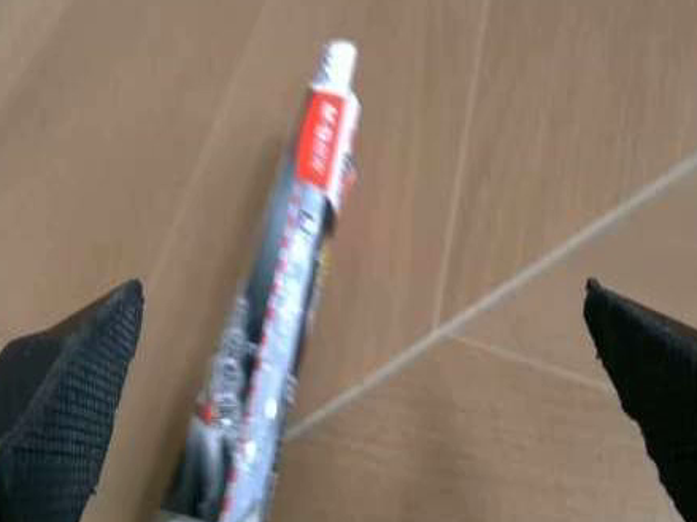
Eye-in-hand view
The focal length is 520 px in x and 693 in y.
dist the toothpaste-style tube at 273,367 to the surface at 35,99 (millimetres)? Roughly 219 mm.
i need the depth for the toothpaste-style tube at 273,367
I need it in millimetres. Roughly 199 mm.
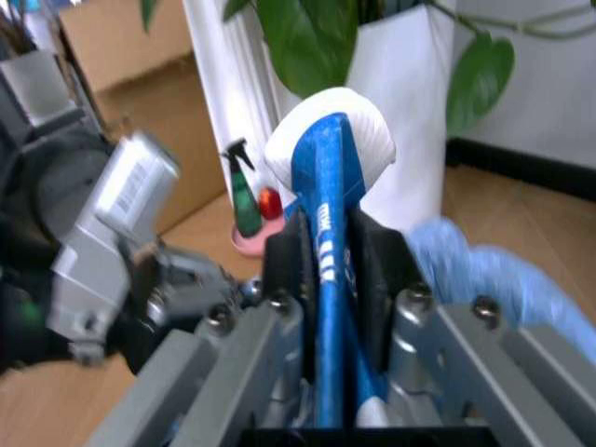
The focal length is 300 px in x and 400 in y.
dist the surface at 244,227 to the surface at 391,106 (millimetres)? Roughly 517 mm.
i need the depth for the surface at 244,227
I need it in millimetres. Roughly 882 mm.
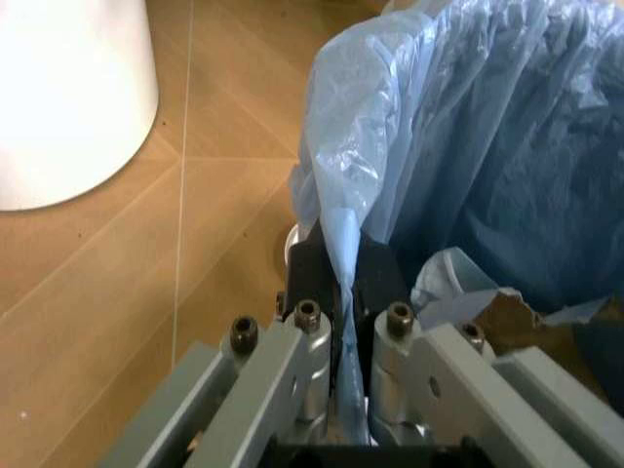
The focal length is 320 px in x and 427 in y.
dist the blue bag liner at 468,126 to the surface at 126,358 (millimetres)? Roughly 406 mm.
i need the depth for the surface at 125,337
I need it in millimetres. Roughly 390 mm.
